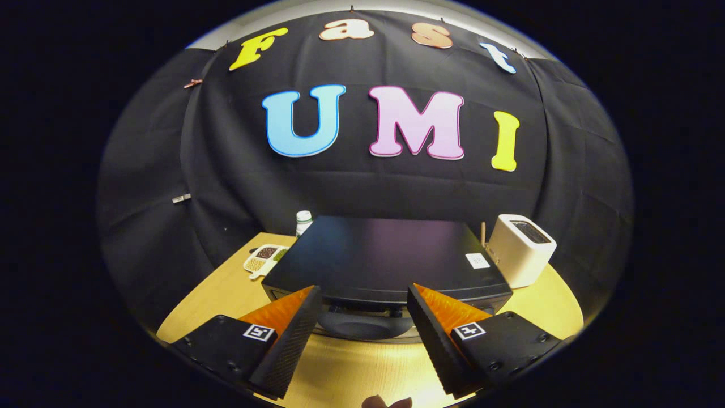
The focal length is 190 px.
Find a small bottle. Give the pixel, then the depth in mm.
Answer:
[304,221], 437 mm

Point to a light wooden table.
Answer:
(350, 368)

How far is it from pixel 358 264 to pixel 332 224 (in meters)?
0.13

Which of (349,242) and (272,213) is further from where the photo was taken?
(272,213)

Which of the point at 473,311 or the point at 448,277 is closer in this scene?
the point at 473,311

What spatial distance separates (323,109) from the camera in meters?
0.56

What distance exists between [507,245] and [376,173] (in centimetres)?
50.9

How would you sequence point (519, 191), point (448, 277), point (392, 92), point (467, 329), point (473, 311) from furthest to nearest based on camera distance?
point (519, 191) → point (392, 92) → point (448, 277) → point (473, 311) → point (467, 329)

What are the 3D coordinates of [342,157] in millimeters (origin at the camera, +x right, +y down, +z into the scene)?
(-89, -219, 634)

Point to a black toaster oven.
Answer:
(385, 258)

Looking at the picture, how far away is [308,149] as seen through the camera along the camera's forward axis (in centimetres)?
62.3

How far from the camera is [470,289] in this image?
17.6cm

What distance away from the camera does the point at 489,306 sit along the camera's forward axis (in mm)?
165

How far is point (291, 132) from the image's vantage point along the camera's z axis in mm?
593

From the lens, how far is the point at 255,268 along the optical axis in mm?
449

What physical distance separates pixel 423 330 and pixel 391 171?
612 mm

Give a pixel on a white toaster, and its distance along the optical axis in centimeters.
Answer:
(521, 249), 33.1 centimeters

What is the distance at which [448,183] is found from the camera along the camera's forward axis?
0.66m

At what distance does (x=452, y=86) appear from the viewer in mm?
502

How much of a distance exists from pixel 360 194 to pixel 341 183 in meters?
0.09

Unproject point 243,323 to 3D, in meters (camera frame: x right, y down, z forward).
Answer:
(-0.066, 0.068, 0.063)
